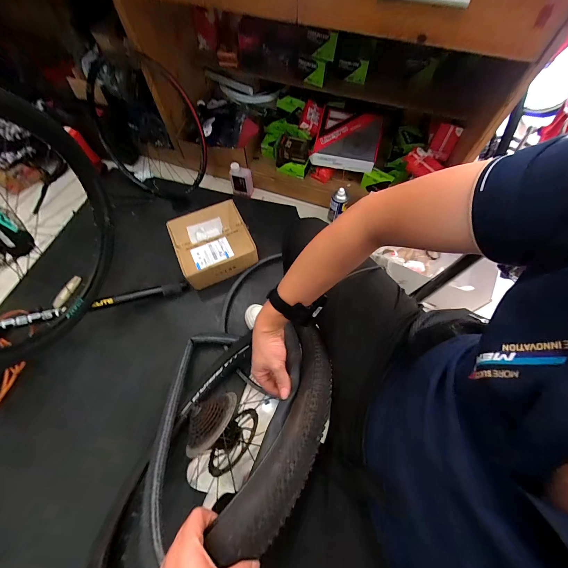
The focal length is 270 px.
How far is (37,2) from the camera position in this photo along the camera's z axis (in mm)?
1116

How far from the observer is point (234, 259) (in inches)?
39.76

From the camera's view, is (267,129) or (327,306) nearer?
(327,306)

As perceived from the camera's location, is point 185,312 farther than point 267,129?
No

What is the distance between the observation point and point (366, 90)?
3.345 ft

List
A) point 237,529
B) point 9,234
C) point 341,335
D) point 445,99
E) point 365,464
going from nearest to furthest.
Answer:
point 237,529
point 365,464
point 341,335
point 9,234
point 445,99

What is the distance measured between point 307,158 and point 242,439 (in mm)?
1026

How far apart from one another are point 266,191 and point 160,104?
0.521 m

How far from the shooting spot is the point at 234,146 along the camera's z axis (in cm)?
115.2

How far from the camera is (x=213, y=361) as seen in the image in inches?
36.67

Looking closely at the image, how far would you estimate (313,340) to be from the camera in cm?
51.7

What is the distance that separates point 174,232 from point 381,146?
2.915 feet

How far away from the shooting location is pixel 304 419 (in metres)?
0.388

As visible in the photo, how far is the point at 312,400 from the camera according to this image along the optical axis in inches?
16.18

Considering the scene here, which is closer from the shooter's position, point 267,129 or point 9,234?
point 9,234

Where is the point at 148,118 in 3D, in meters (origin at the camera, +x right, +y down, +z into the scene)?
(-0.551, -0.674, 1.110)

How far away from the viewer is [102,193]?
0.889 meters

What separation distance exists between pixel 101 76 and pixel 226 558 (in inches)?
59.77

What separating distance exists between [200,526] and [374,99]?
1265mm

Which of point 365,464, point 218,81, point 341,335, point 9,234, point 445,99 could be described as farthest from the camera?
point 218,81

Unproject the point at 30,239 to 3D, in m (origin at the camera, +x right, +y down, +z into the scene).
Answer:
(-0.619, -0.108, 0.665)

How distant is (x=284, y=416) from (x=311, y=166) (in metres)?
1.010

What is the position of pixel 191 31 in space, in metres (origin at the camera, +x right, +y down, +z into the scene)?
(-0.351, -0.954, 1.033)
